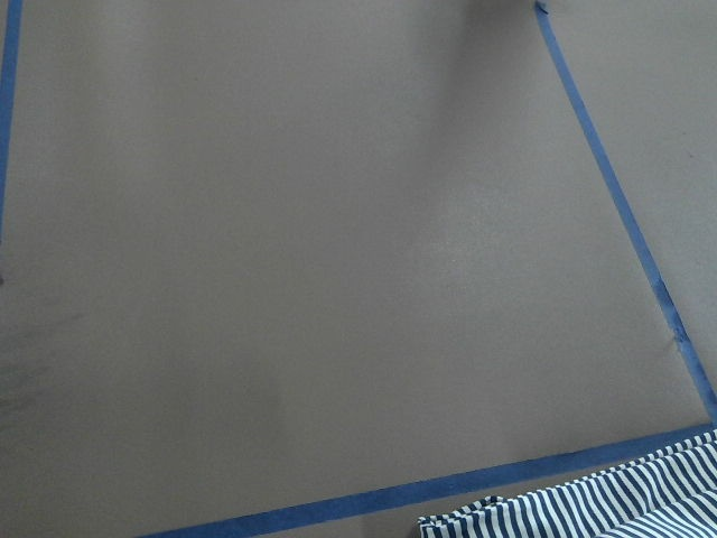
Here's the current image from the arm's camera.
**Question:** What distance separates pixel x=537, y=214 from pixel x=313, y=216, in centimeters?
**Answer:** 14.9 cm.

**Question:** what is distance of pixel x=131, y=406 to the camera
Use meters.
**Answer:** 0.271 m.

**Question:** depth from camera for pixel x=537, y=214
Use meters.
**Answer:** 0.347 m.

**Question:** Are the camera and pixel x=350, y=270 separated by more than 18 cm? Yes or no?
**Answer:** Yes.

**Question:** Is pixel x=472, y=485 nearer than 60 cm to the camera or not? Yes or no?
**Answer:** Yes.

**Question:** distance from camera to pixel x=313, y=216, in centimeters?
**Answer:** 32.8 cm.

